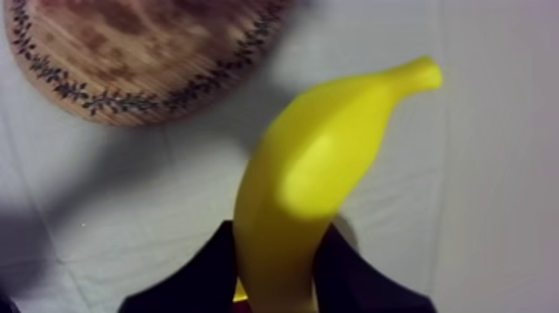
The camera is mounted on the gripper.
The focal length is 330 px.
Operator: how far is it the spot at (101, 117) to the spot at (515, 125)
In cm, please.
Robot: 45.5
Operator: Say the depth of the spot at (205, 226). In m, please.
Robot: 0.345
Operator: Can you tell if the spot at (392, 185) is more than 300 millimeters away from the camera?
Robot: Yes.
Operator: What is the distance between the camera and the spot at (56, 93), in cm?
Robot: 24.5
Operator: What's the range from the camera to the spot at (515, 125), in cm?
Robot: 32.2
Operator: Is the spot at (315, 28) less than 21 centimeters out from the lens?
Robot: No.
